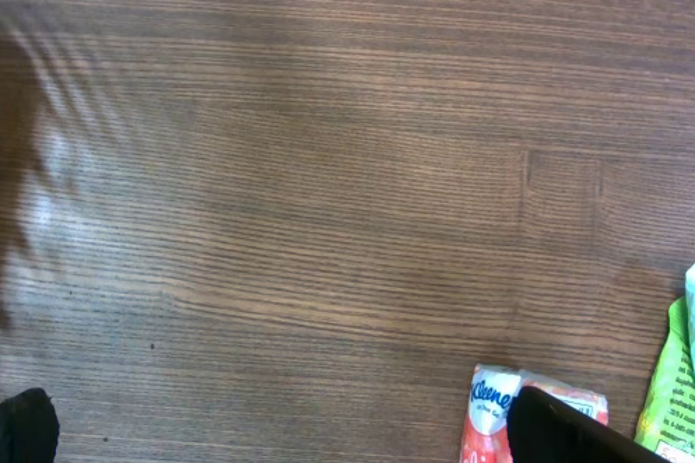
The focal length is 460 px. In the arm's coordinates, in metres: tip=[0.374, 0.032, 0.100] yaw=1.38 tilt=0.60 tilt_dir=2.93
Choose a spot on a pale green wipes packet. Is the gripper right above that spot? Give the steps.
Pale green wipes packet: pixel (677, 432)
Going straight down, the gripper lands at: (279, 362)
Gap right in the picture ≈ 0.169 m
Gap up in the picture ≈ -0.027 m
Picture right, in the arm's axes = (cos(yaw), sin(yaw)) = (cos(1.38), sin(1.38)) = (0.190, 0.982)
Picture up, in the arm's axes = (-sin(yaw), cos(yaw)) = (-0.982, 0.190)
Move = gap right × picture right + gap up × picture up = 0.169 × (0.190, 0.982) + (-0.027) × (-0.982, 0.190) = (0.059, 0.161) m
New position = tip + move = (0.374, 0.032) + (0.059, 0.161) = (0.433, 0.193) m
Length of the move = √(0.059² + 0.161²) = 0.171 m
Lined up (within 0.02 m)? 0.171 ≥ 0.02, so no
